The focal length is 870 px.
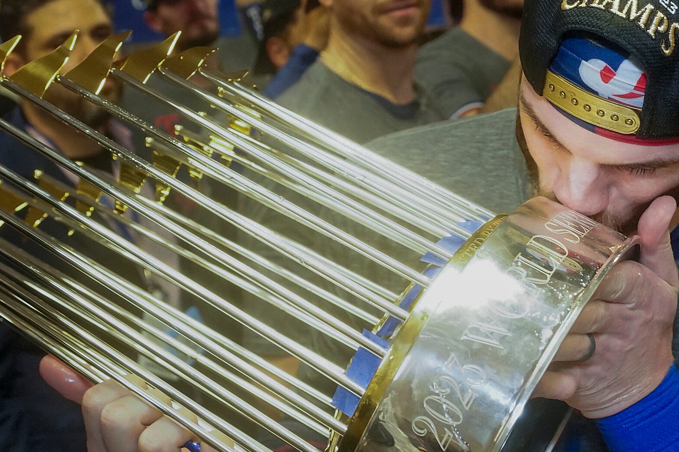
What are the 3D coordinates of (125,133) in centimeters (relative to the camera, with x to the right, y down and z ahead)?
(-54, -23, 219)

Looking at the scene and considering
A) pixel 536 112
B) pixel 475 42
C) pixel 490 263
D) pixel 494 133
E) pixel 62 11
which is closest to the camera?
pixel 490 263

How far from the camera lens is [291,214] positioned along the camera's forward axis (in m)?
0.71

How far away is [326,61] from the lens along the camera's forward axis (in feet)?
6.62

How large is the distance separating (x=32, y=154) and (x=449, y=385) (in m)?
1.33

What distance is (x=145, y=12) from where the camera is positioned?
128 inches

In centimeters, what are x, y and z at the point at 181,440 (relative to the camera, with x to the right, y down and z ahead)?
(-12, 17, 68)

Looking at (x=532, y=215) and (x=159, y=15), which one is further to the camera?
(x=159, y=15)

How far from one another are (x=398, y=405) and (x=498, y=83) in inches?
78.6

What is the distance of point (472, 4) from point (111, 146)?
205 cm

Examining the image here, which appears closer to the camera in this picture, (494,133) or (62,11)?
(494,133)

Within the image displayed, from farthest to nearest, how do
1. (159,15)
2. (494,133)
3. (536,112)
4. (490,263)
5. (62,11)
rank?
(159,15), (62,11), (494,133), (536,112), (490,263)

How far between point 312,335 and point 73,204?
0.36 m

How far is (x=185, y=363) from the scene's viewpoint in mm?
645

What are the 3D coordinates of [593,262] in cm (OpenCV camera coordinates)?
(17, 2, 57)

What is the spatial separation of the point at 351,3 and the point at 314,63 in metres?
0.17

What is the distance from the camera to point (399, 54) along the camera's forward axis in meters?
2.06

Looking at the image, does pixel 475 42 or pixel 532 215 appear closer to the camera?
pixel 532 215

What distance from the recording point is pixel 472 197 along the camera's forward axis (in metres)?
0.96

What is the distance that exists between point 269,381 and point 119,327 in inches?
5.5

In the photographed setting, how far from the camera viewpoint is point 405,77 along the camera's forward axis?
2123 millimetres

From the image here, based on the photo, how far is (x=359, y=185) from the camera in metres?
0.75

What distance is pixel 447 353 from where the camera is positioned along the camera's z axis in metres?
0.54
